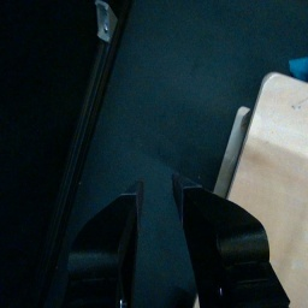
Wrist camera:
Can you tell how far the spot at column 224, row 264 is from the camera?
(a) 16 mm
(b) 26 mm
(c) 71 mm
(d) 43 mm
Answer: c
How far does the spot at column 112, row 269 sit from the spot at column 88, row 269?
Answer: 9 mm
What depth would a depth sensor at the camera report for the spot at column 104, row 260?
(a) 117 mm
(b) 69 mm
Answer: b
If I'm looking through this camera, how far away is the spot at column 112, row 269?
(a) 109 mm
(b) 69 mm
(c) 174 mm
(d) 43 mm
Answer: b
